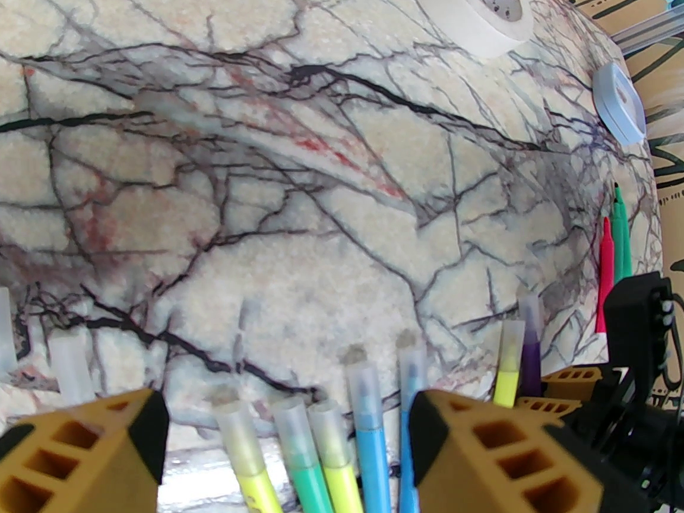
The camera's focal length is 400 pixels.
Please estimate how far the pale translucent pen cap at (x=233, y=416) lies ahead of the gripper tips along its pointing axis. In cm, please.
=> about 3.9 cm
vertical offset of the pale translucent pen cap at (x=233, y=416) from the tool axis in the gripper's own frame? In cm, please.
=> 6.8 cm down
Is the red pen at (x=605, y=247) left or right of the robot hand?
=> right
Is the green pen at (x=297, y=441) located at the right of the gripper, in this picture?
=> yes
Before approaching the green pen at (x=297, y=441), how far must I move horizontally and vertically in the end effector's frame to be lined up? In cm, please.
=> 1.0 cm right, then 8.4 cm down
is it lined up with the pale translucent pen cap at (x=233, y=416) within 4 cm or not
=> no
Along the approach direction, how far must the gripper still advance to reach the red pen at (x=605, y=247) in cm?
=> about 17.0 cm
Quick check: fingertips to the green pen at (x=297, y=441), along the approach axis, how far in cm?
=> about 3.5 cm
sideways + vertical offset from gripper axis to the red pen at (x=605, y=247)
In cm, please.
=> 32.6 cm right, then 7.9 cm down
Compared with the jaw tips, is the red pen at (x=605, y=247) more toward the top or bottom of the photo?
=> top
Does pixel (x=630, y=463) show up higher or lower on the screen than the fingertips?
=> lower
